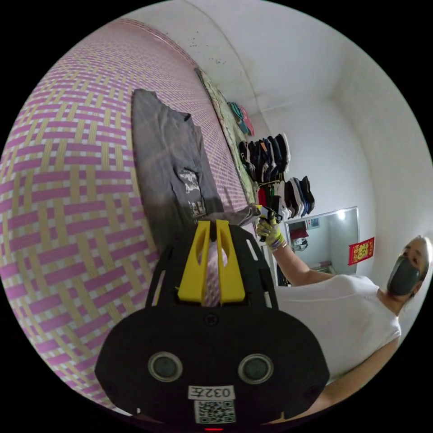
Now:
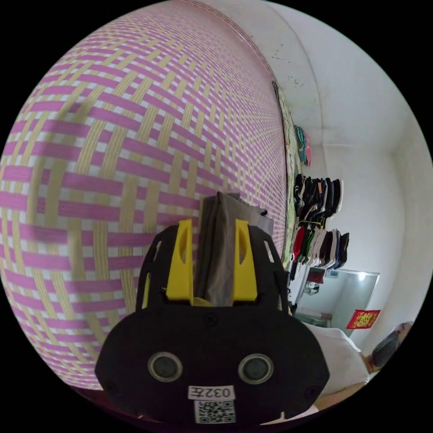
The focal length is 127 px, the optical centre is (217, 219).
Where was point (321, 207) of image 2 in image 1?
[272, 163]
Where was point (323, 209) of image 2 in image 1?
[274, 165]
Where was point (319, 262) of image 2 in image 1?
[289, 212]
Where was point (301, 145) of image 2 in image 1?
[239, 118]
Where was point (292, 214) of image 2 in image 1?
[245, 178]
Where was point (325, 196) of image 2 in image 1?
[272, 152]
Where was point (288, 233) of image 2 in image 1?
[249, 197]
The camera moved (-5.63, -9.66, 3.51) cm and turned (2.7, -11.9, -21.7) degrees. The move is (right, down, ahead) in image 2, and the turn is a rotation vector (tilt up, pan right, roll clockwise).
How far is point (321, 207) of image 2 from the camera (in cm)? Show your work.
Match in image 1: (272, 163)
Lens distortion: too large to triangulate
Depth by eye ~ 84.3 cm
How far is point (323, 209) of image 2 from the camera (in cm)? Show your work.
Match in image 1: (274, 165)
Lens distortion: too large to triangulate
Depth by eye ~ 83.9 cm
